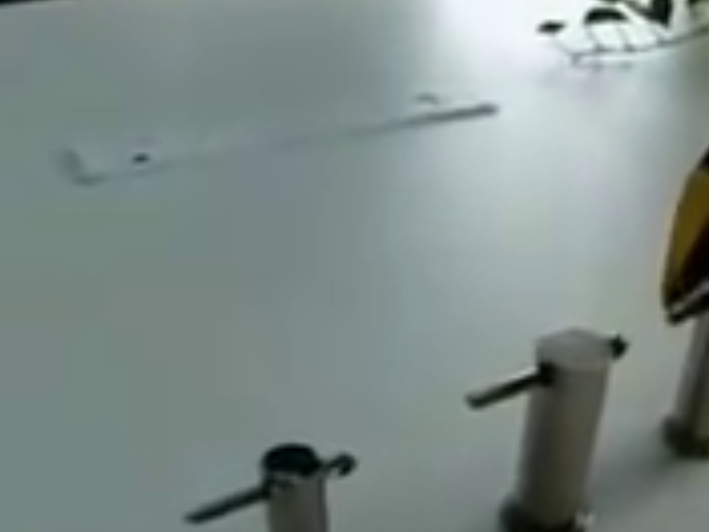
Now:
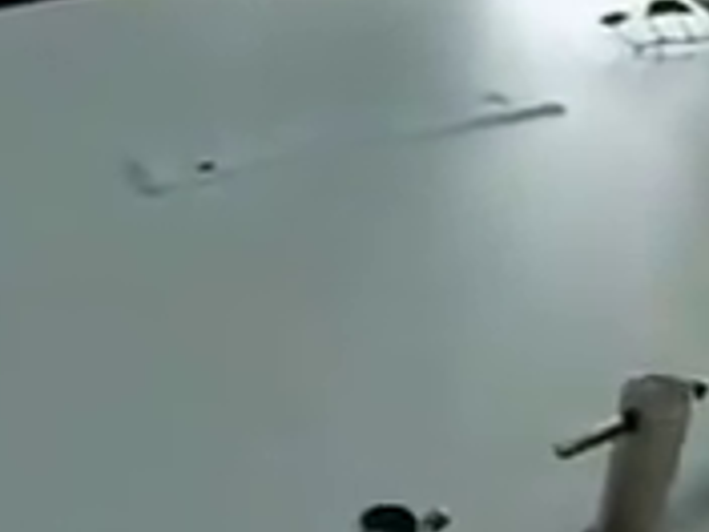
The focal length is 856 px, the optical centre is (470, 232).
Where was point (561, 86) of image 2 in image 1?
[498, 91]
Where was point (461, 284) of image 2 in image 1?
[389, 269]
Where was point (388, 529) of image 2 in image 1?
[291, 469]
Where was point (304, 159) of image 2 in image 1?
[238, 153]
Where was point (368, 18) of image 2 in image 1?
[311, 24]
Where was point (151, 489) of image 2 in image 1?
[71, 458]
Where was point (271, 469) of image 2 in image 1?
[192, 440]
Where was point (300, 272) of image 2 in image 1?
[229, 256]
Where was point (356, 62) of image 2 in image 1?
[295, 66]
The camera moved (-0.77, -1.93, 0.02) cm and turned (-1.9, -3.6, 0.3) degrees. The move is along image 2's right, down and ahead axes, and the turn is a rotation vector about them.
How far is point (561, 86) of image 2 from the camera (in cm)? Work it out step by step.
Match in image 1: (498, 91)
Lens distortion: small
With the camera's turn undone = (498, 91) rotated by (1.9, 3.6, -0.3) degrees = (552, 61)
Disparity in y = 61 - 86 = -25 px
Pixels from centre = 61 - 232 = -171 px
Depth = (focal length * move down - pixels from centre * move ahead) / disparity = (856 * (-1.93) - (-171) * 0.02) / (-25) = (-1652.08 - (-3.42)) / (-25) = -1648.66 / (-25) = 65.9 cm
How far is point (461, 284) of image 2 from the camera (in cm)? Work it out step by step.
Match in image 1: (389, 269)
Lens distortion: small
With the camera's turn undone = (389, 269) rotated by (1.9, 3.6, -0.3) degrees = (443, 241)
Disparity in y = 241 - 284 = -43 px
Pixels from centre = 241 - 232 = 9 px
Depth = (focal length * move down - pixels from centre * move ahead) / disparity = (856 * (-1.93) - 9 * 0.02) / (-43) = (-1652.08 - 0.18) / (-43) = -1652.26 / (-43) = 38.4 cm
